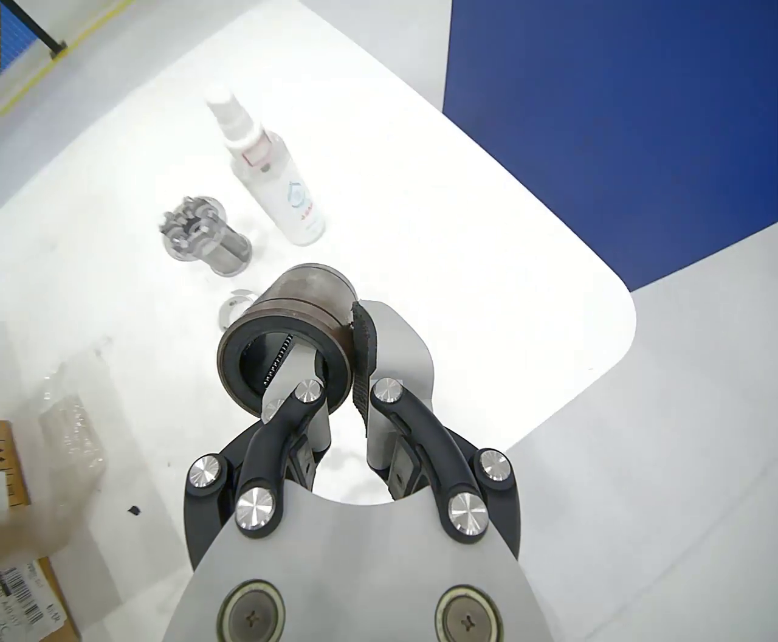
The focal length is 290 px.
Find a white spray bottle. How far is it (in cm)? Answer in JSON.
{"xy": [263, 163], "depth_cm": 17.9}
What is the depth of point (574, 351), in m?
0.214
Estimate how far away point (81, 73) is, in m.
1.493
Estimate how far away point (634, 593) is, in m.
0.643
